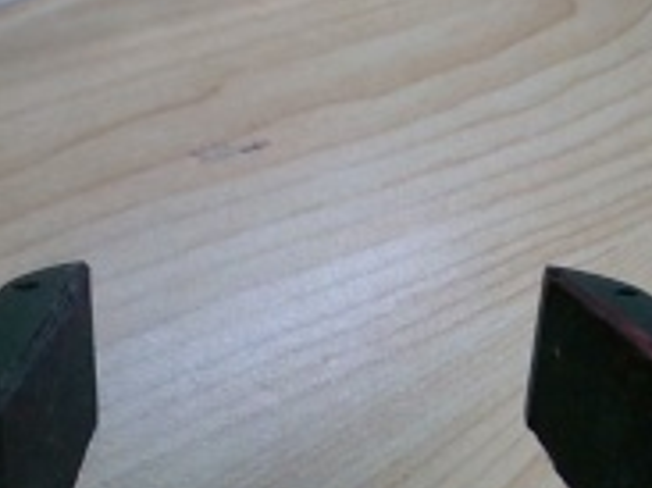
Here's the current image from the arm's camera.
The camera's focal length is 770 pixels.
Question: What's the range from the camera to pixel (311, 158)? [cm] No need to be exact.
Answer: 19

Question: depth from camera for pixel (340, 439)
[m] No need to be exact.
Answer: 0.15

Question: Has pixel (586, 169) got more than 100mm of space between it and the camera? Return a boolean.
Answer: True

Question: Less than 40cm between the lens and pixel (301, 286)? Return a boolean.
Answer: True

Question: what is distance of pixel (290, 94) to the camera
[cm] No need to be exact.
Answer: 20

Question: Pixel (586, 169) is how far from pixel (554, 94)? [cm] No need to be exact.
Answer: 3

